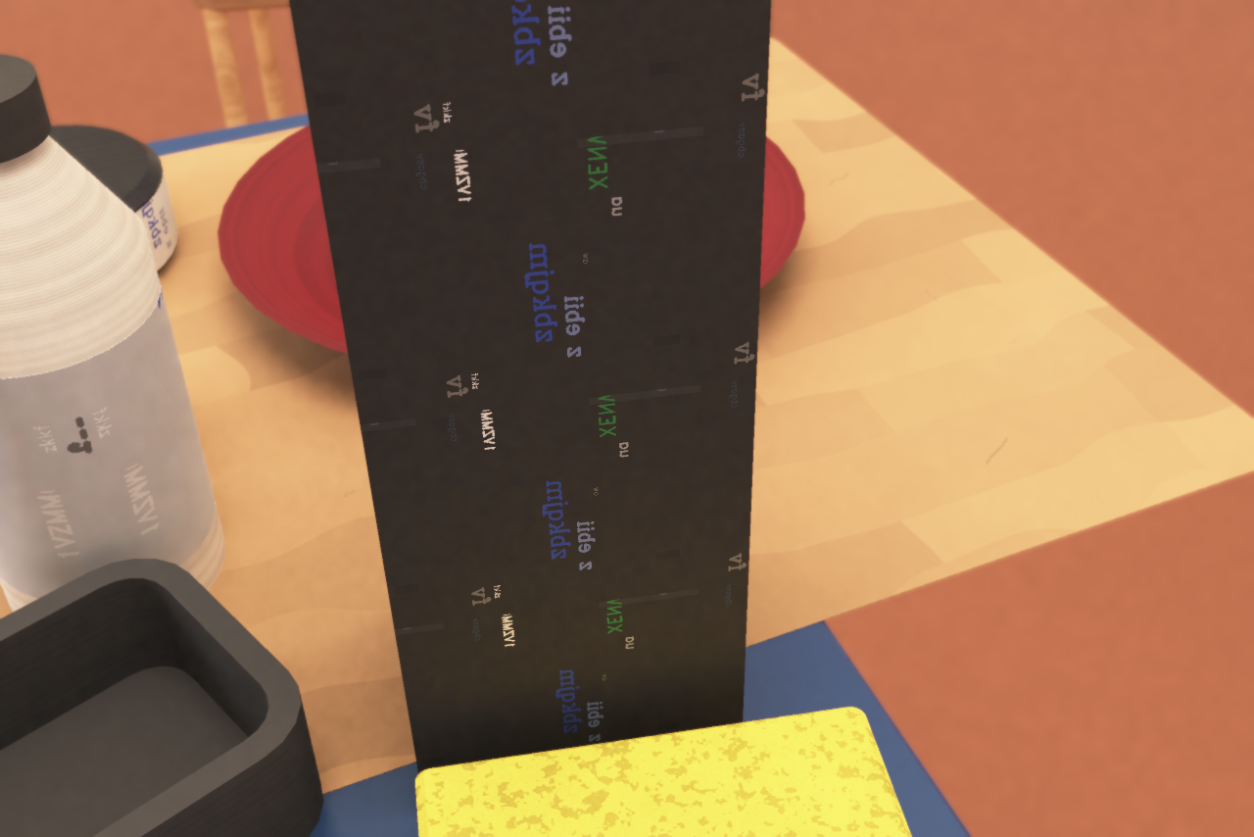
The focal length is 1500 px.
Range to pixel <850, 466>? Measure in centimetres. Tell me briefly. -> It's 44.1 centimetres away.
Order pixel <602, 493> and pixel <340, 371> by distance to the camera: which is closest? Tell me briefly. -> I'd say pixel <602, 493>.
does the camera sit more than 60 centimetres from pixel <1002, 812>
True or false? -> True.
From the camera's point of view, which is nearer: pixel <553, 673> or pixel <674, 87>? Tell me briefly. -> Pixel <674, 87> is nearer the lens.
Estimate how far from the lens pixel <112, 197> is. Measure in centimetres. Tell me briefly. -> Estimated at 35.3 centimetres.
So how far is pixel <674, 87> from pixel <1002, 812>? Measure in centimetres. Tell me briefly. -> ~126.2 centimetres
How far would I have to move to get from pixel <553, 673> to pixel <850, 466> in a straight line? Measure in centimetres. Tell me briefly. -> Straight line: 14.9 centimetres.
